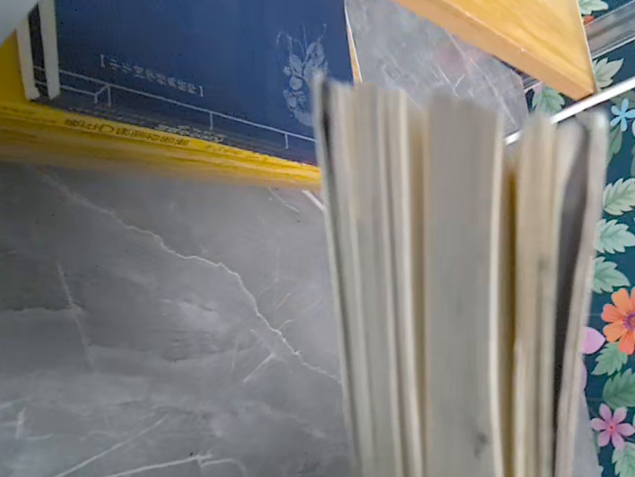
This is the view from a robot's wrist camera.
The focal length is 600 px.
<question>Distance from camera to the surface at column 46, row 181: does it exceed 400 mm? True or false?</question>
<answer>false</answer>
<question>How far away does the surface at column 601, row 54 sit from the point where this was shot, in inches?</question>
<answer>about 31.8 in</answer>
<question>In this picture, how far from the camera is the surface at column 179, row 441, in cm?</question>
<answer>about 33.3 cm</answer>
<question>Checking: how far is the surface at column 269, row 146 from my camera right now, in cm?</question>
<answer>about 34.5 cm</answer>
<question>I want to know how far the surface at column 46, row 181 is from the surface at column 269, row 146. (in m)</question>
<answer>about 0.105 m</answer>
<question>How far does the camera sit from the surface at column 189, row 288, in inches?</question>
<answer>about 14.4 in</answer>
